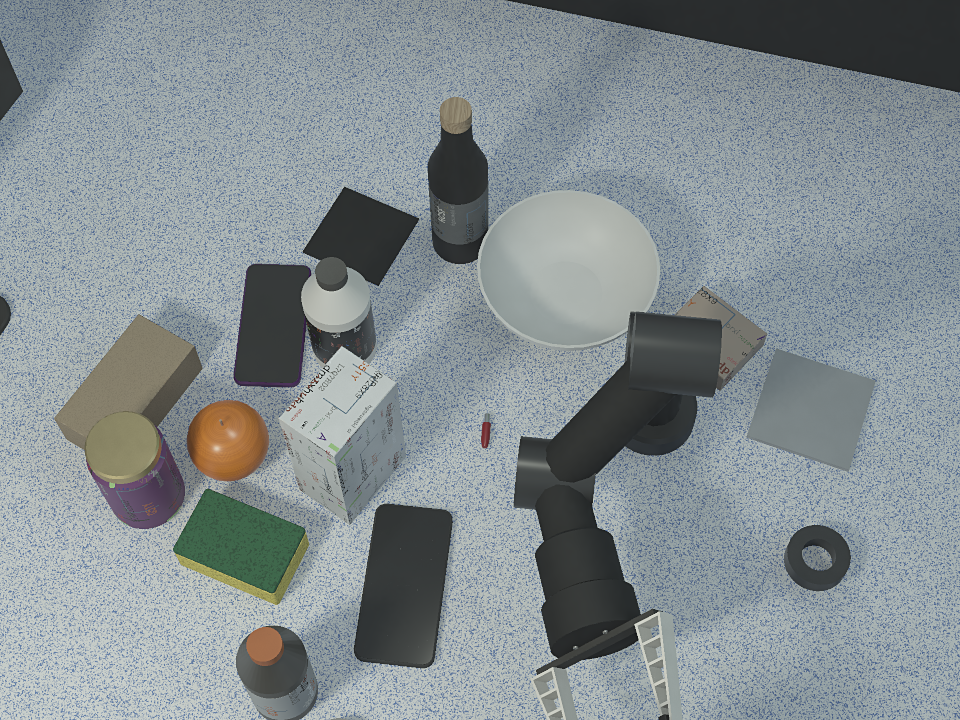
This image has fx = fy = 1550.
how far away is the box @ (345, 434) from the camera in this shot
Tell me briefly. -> Roughly 4.5 feet.
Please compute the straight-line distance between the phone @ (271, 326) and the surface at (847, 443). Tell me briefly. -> roughly 1.9 feet
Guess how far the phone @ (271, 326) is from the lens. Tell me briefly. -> Estimated at 5.2 feet.
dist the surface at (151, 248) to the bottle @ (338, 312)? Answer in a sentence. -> It comes to 0.9 feet.
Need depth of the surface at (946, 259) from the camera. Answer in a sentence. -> That's 5.4 feet.
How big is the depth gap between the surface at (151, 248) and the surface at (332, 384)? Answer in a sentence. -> My estimate is 0.9 feet.
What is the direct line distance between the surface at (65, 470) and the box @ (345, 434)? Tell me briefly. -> Roughly 1.1 feet in a straight line.
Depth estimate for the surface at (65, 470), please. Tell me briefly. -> About 5.0 feet.
